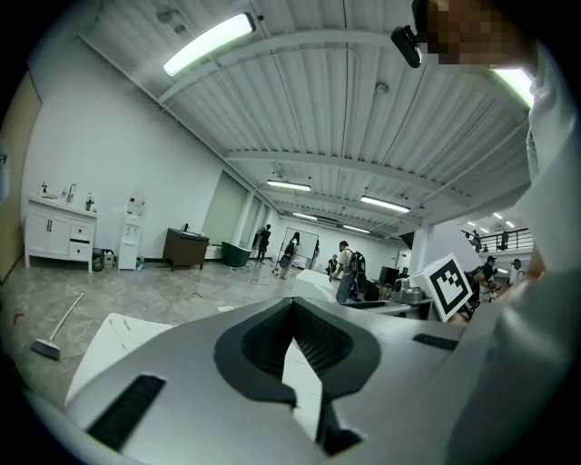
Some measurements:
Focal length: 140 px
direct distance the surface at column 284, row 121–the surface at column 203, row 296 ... 3.06 m
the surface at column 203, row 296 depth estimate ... 1.83 m
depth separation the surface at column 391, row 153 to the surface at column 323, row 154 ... 0.64 m
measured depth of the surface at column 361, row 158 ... 2.15 m
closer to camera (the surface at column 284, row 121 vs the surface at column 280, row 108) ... the surface at column 280, row 108
